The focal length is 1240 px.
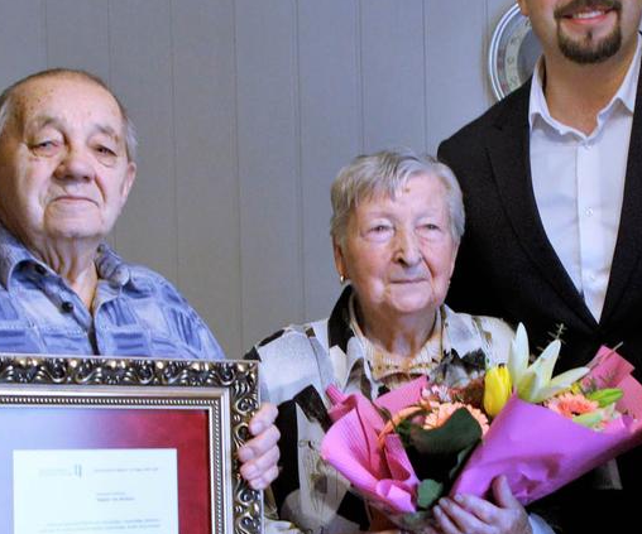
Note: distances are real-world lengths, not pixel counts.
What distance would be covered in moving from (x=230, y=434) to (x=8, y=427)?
28 cm

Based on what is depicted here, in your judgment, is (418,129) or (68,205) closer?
(68,205)

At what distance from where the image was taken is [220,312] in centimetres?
447

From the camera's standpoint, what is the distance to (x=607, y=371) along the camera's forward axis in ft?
6.42

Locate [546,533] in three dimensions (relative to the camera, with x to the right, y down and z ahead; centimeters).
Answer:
(36, 43, 196)

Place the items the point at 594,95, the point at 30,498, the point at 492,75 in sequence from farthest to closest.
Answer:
the point at 492,75
the point at 594,95
the point at 30,498

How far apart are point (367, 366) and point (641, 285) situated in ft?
1.87

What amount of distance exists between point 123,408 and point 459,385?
2.06 ft

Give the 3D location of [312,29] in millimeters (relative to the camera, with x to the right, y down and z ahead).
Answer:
(-25, -836, 4486)

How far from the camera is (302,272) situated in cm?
447

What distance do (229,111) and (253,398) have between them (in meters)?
2.92

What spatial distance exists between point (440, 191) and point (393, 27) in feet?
7.99

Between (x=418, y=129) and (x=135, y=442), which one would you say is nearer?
(x=135, y=442)

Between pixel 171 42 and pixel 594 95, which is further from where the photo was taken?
pixel 171 42

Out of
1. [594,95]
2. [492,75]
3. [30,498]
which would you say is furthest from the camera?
[492,75]

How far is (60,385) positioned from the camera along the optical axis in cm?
154

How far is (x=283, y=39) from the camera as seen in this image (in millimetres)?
4484

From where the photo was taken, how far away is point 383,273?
6.88 ft

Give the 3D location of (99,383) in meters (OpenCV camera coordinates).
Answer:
(-0.27, 0.14, 1.56)

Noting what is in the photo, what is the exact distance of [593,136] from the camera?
98.9 inches

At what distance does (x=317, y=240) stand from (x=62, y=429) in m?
2.95

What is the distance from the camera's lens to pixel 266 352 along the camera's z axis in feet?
7.00

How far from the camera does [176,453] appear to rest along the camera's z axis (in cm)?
161
